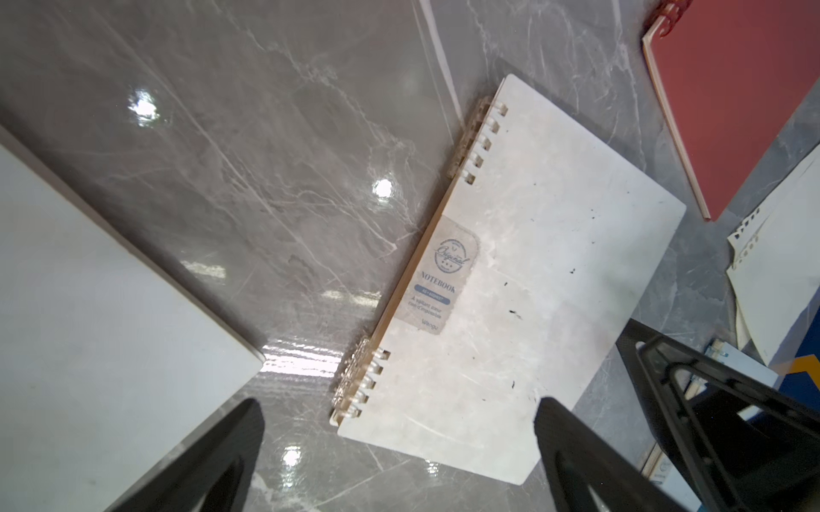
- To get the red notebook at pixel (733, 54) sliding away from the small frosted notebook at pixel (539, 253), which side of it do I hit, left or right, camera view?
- Left
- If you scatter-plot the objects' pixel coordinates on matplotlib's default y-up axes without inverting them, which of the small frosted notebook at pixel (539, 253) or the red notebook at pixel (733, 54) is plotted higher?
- The small frosted notebook
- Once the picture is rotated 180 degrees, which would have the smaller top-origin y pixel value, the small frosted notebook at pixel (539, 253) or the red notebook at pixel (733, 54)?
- The small frosted notebook
